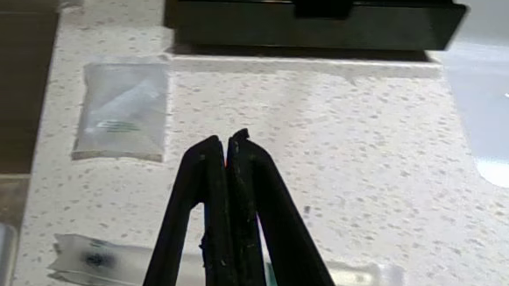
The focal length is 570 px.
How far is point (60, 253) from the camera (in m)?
0.361
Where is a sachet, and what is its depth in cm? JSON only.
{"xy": [123, 110], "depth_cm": 40.4}
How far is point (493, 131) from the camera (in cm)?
59.6
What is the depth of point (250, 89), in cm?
44.0
